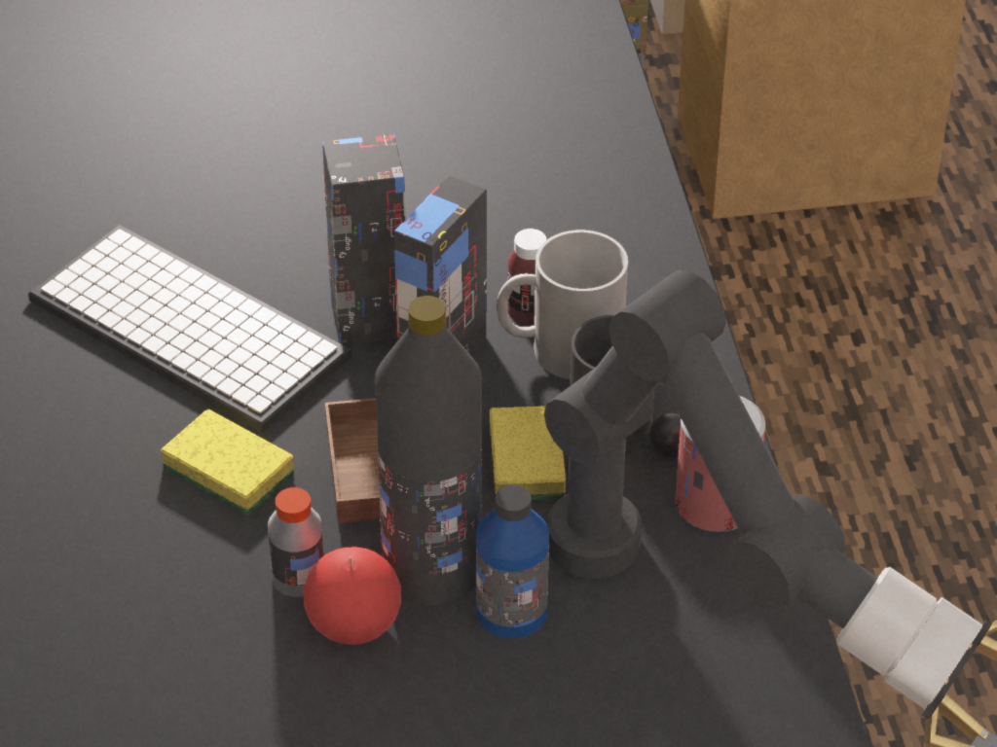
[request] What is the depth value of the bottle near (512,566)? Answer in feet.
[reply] 7.2 feet
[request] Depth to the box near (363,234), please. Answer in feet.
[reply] 8.0 feet
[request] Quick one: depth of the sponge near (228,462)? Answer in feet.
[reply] 7.8 feet
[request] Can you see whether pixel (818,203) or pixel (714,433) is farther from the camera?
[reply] pixel (818,203)
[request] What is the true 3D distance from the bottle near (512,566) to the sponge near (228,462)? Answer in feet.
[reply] 1.1 feet
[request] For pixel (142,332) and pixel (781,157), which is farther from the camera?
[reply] pixel (781,157)
